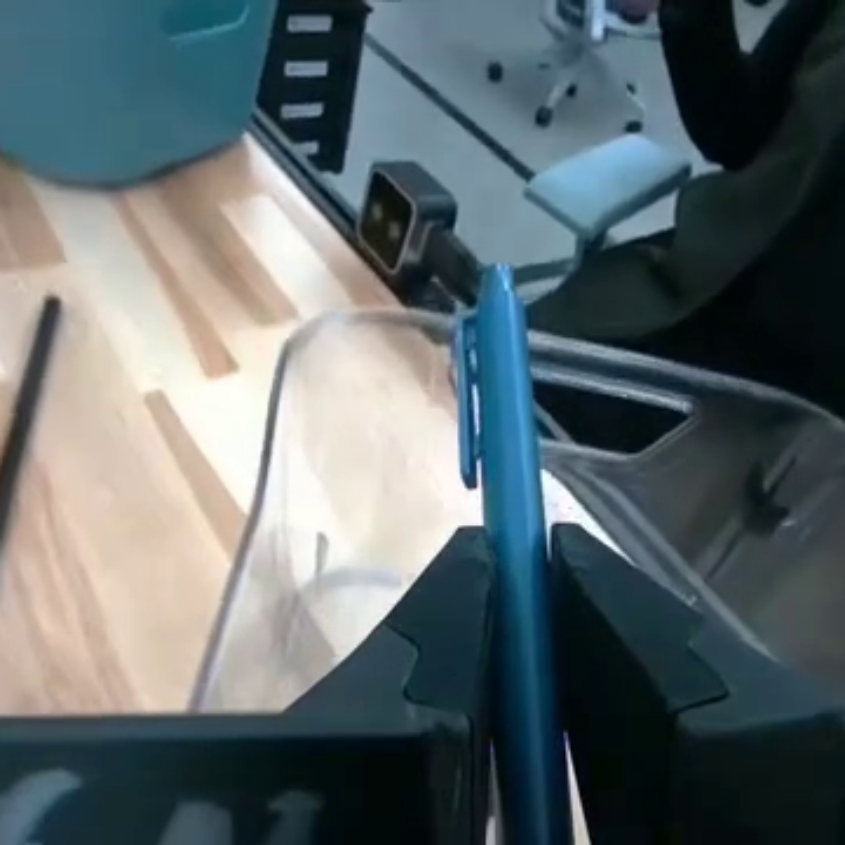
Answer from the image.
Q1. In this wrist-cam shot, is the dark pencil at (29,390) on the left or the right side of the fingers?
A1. left

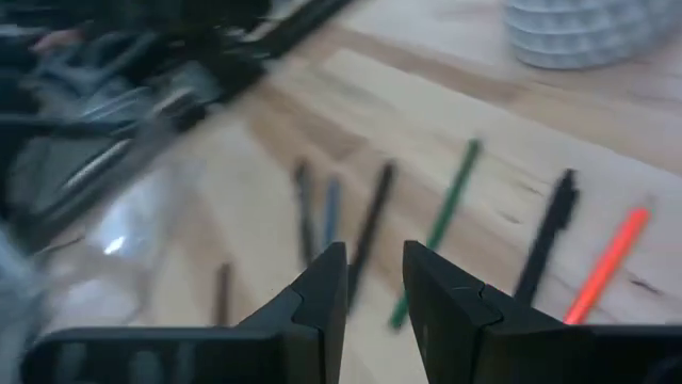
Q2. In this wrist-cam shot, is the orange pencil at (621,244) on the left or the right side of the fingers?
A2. right

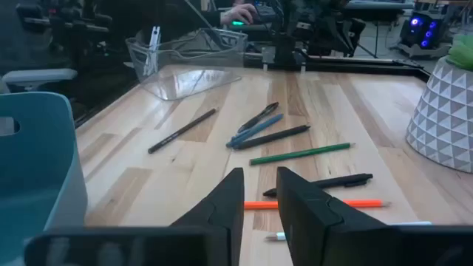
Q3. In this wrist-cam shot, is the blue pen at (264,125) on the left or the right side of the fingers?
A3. right

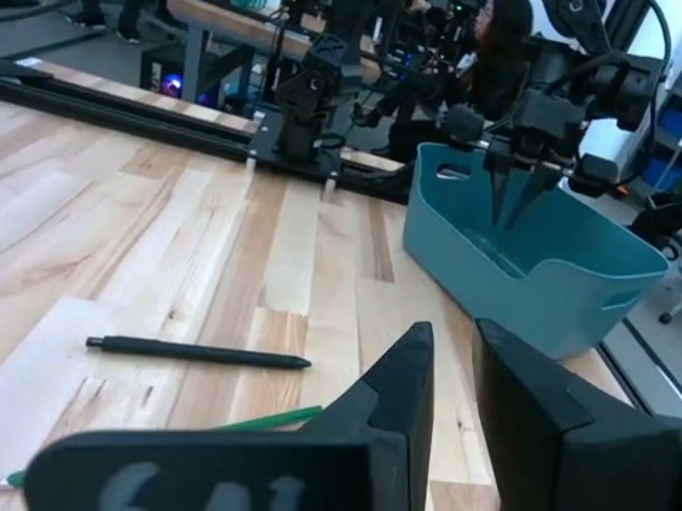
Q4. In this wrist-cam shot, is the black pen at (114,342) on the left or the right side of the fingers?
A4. left

